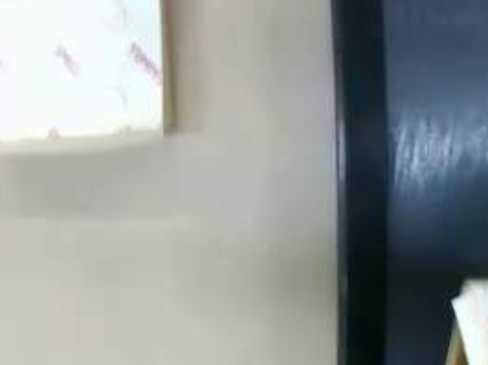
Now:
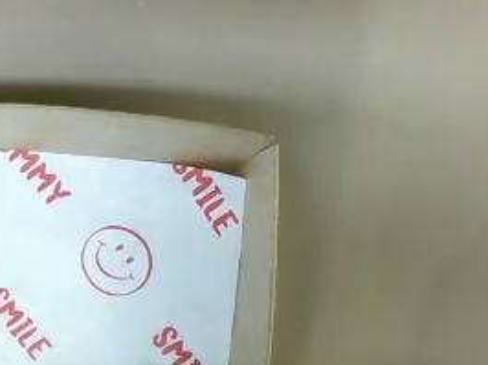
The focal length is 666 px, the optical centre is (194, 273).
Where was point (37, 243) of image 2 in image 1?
out of view
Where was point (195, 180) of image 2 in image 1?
out of view
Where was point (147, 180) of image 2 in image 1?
out of view
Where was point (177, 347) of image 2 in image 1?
out of view
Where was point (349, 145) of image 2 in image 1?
out of view
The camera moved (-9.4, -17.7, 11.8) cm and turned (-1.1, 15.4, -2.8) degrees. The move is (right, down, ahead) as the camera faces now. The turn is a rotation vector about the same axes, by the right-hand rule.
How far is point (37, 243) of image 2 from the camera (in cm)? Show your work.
In image 1: out of view, so can't triangulate
Depth ≈ 16.2 cm
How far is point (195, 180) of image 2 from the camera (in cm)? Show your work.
In image 1: out of view, so can't triangulate
Depth ≈ 15.2 cm
